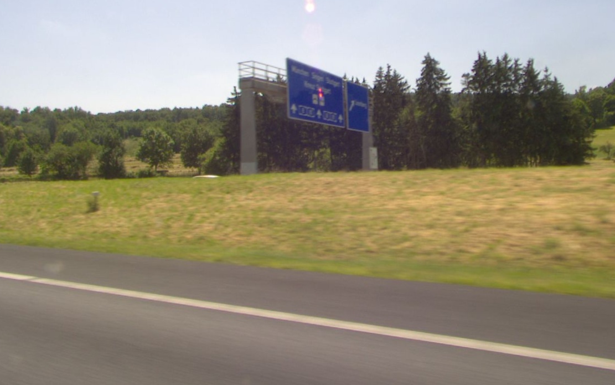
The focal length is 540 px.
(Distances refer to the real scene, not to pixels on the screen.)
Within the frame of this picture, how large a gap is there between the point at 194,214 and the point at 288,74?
2068cm

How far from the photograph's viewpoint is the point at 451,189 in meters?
18.0

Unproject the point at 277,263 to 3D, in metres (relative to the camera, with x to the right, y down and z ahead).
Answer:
(-0.63, 1.40, 11.23)

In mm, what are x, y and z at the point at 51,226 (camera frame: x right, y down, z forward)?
(-9796, 1229, 21224)

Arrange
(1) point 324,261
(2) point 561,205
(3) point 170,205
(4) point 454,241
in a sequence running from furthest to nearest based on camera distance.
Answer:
(3) point 170,205 → (2) point 561,205 → (4) point 454,241 → (1) point 324,261

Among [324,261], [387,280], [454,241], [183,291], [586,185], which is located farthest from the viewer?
[586,185]

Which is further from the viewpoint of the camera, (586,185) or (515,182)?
(515,182)

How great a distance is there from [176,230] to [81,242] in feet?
10.5

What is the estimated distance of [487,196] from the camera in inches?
635

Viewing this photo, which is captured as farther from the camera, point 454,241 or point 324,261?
point 454,241

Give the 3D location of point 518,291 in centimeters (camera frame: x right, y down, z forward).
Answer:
(326, 146, 831)

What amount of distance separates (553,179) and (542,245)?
6799 millimetres

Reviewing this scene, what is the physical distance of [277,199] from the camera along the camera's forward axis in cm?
2027

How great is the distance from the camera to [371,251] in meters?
13.5

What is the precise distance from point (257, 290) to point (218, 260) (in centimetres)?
402

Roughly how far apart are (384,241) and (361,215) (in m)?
2.46

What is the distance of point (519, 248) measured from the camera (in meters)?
11.8

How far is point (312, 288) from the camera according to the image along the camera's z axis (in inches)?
326

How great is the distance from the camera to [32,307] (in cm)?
712

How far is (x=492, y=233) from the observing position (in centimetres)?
1267

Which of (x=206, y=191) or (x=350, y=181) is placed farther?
(x=206, y=191)

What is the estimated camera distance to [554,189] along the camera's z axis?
52.1ft

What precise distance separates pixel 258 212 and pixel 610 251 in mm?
10700
